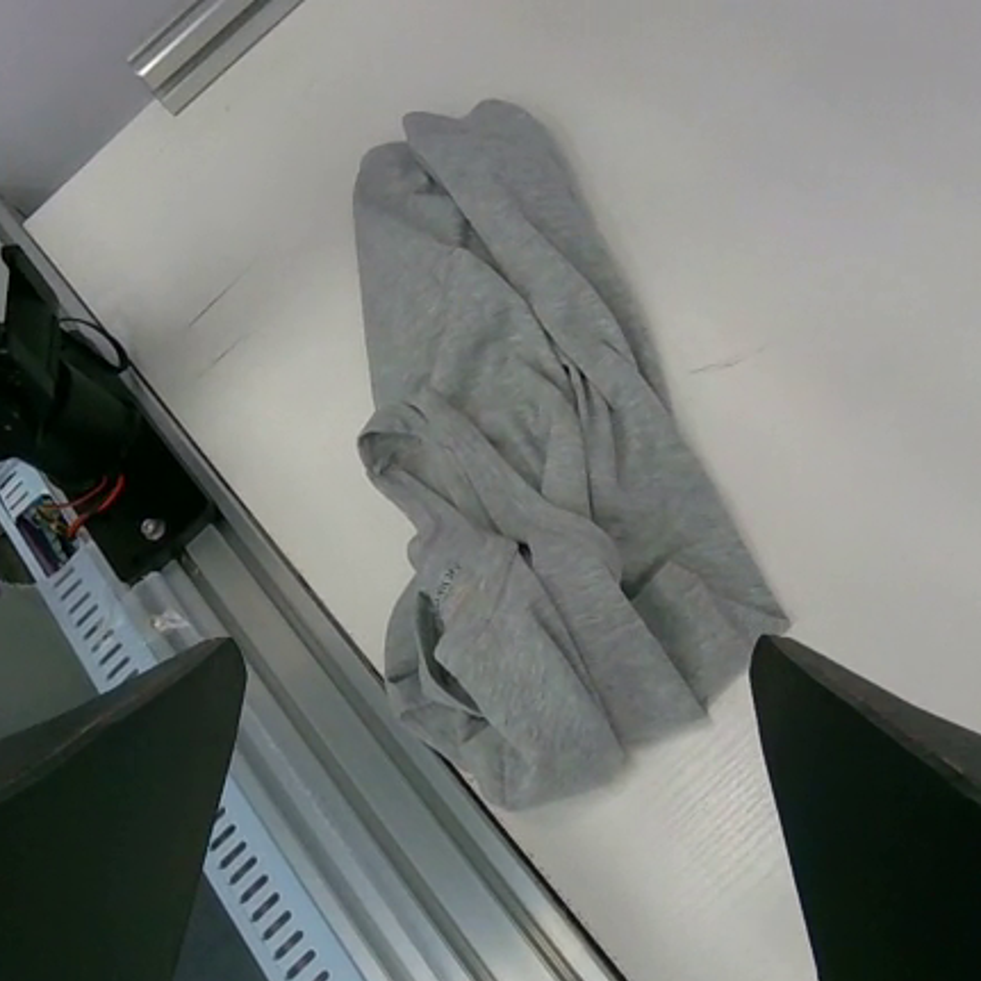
**Question:** How much more must the gripper move forward for its fingers to be level with the cloth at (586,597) (centimeters)?
**Answer:** 14.0 centimeters.

**Question:** Would you say the cloth is left or right of the gripper?
**Answer:** Right.

